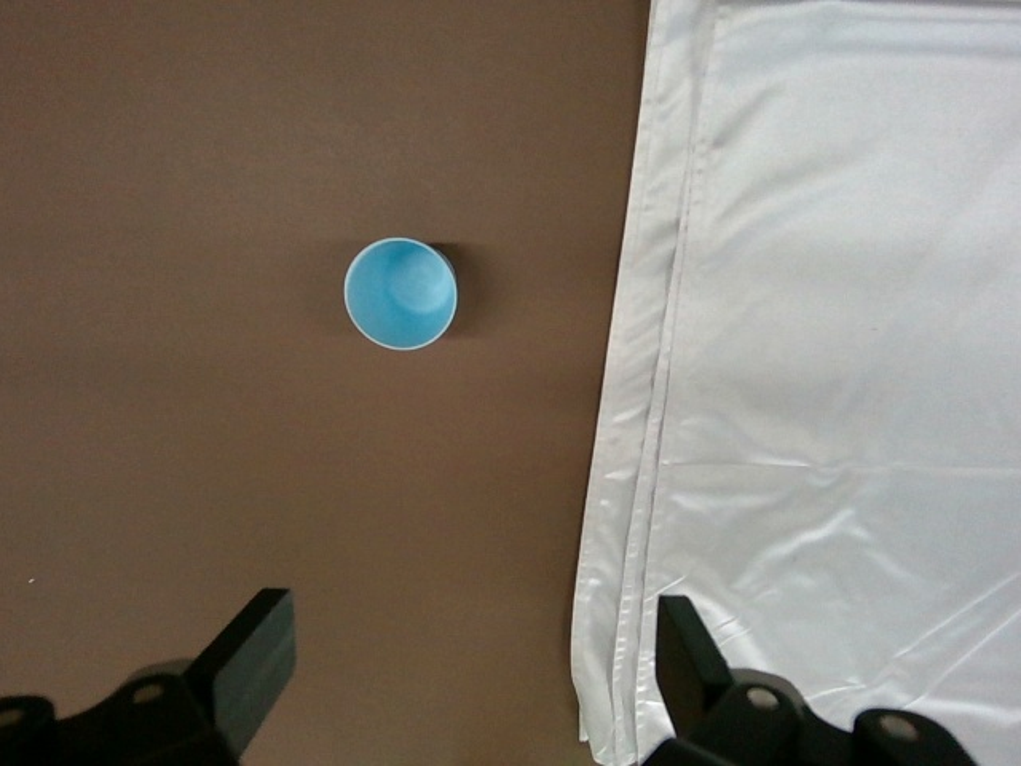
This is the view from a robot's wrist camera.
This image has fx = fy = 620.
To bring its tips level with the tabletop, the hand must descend 36.0 centimetres.
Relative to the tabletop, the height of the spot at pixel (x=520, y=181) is 0.0 centimetres.
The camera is 49.9 centimetres above the tabletop.
